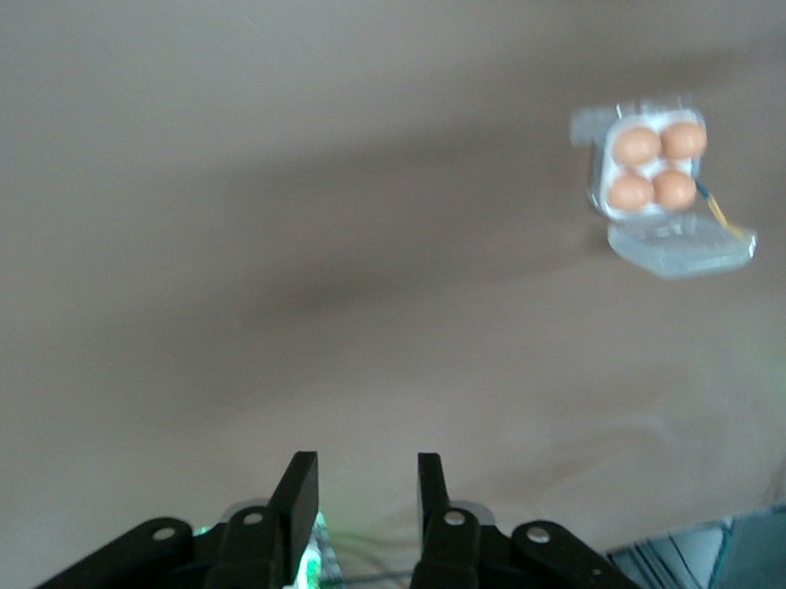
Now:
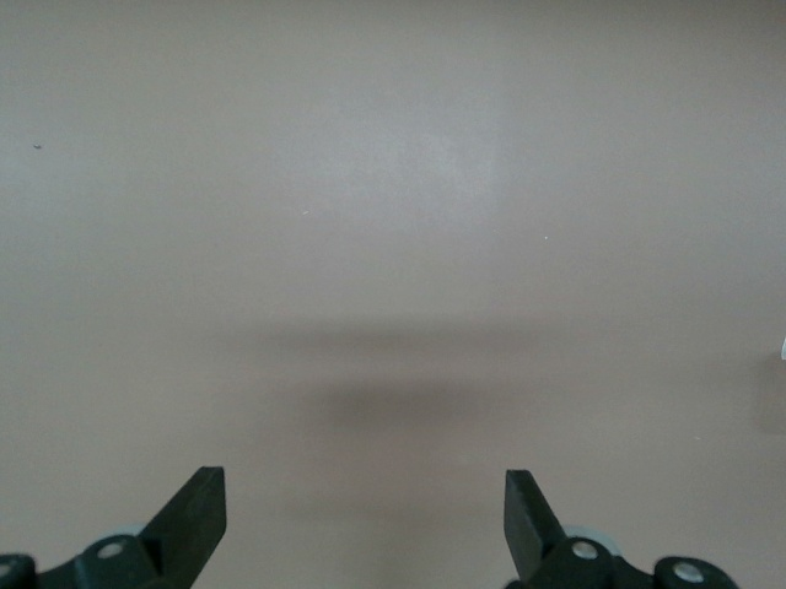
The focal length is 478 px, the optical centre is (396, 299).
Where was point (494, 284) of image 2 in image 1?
[202, 108]
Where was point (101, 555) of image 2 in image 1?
on the gripper
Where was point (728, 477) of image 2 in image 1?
[527, 284]
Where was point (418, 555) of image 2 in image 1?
[224, 426]
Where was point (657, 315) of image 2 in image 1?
[421, 116]
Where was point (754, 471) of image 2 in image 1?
[551, 273]
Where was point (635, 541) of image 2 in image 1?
[444, 364]
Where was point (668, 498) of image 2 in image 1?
[470, 318]
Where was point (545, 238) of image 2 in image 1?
[252, 31]
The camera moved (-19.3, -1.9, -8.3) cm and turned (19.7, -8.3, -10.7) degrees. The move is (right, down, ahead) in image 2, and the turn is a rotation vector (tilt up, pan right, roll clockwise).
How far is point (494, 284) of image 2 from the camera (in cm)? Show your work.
In image 1: (202, 108)
Lens distortion: small
Without the rotation = (202, 108) rotated by (-19.7, 8.3, 10.7) degrees = (310, 263)
Shift in x = 310 - 494 = -184 px
Pixels from centre = 310 - 396 = -86 px
Depth = (focal length · move right - pixels from centre · move ahead) / shift = (478 · (-19.3) - (-86) · (-8.3)) / (-184) = (-9225.4 - 713.8) / (-184) = -9939.2 / (-184) = 54.0 cm
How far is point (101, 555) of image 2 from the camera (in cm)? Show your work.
In image 1: it moves with the camera, so can't triangulate
Depth by eye ≈ 10.2 cm
